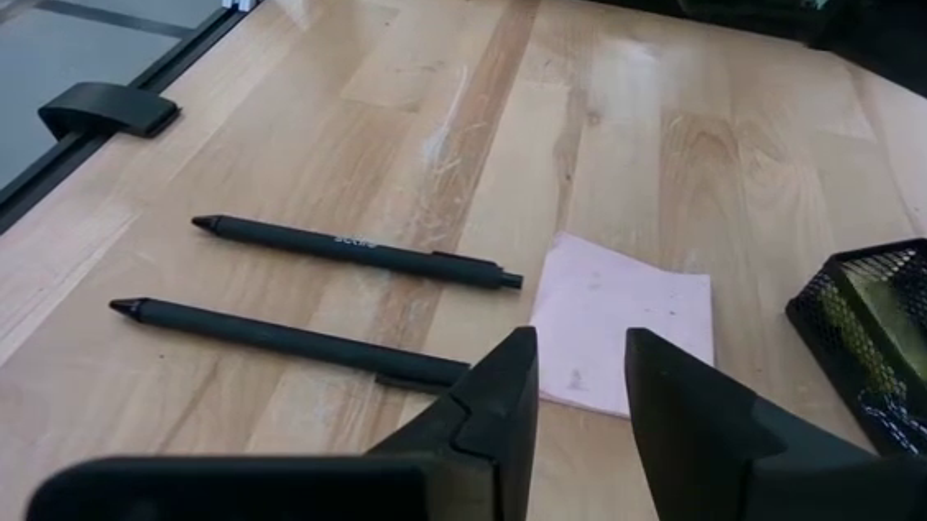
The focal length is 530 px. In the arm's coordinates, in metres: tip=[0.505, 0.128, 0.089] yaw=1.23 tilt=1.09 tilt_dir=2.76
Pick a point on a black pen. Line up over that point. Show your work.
Black pen: at (439, 265)
Spot straight below the gripper: (535, 495)
Error right in the image ≈ -0.042 m
Error up in the image ≈ 0.090 m
Image right, in the arm's axes = (cos(yaw), sin(yaw)) = (cos(1.23), sin(1.23)) = (0.334, 0.942)
Image up, in the arm's axes = (-sin(yaw), cos(yaw)) = (-0.942, 0.334)
Move = error right × image right + error up × image up = -0.042 × (0.334, 0.942) + 0.090 × (-0.942, 0.334) = (-0.099, -0.010) m
Target = tip + move = (0.505, 0.128) + (-0.099, -0.010) = (0.406, 0.118) m
Distance to move = √((-0.099)² + (-0.010)²) = 0.100 m
Already lined up (within 0.02 m)? 0.100 ≥ 0.02, so no
